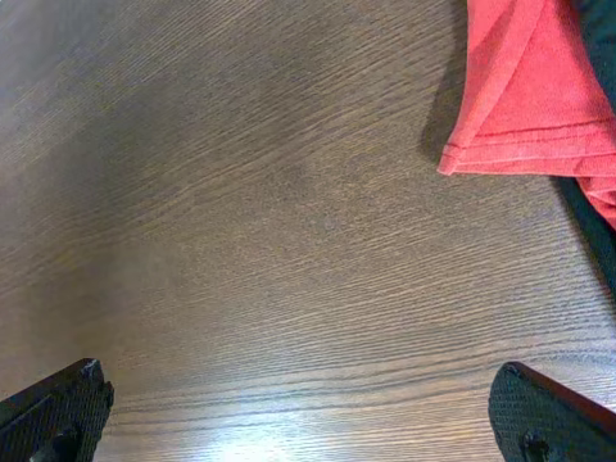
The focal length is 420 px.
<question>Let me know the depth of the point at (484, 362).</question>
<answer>~244 mm</answer>
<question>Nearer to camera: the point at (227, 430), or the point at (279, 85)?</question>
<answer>The point at (279, 85)</answer>
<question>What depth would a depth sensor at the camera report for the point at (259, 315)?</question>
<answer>~303 mm</answer>
